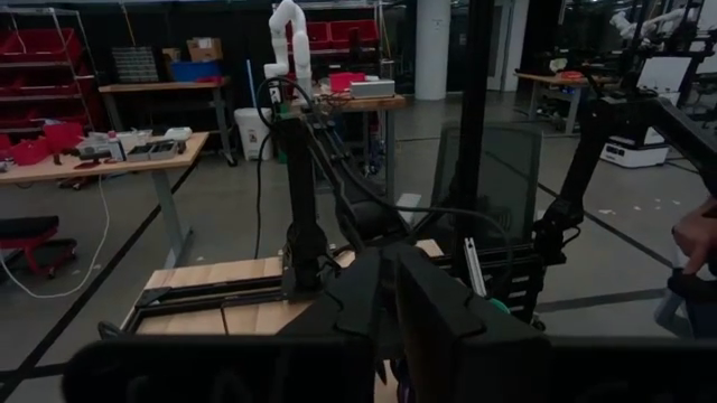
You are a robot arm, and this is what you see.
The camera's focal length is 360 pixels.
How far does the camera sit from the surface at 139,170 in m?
2.06 m
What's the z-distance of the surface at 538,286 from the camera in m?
0.91 m
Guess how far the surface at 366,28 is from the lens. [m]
4.51 m
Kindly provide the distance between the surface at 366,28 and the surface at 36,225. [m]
3.87 m
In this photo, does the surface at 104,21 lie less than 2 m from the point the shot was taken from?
no
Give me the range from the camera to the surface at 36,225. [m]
2.42 m
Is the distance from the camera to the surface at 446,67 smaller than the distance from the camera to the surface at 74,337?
no
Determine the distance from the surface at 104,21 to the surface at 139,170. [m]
3.27 m
